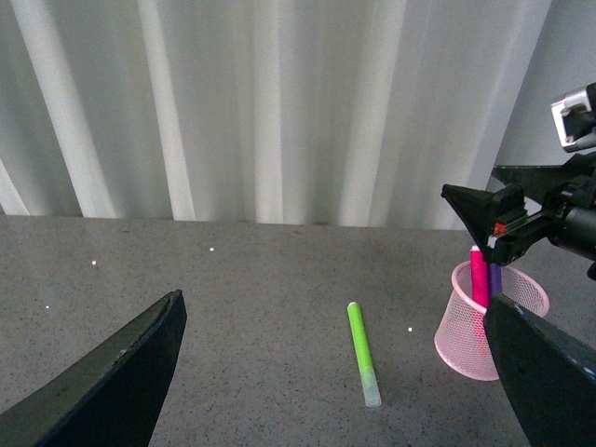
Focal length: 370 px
How much reach is still needed along the approach axis to get level with the pink pen at 480,297? I need it in inches. Return JSON. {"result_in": 8}
is the pink pen at 480,297 on the gripper's right side
Return JSON. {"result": true}
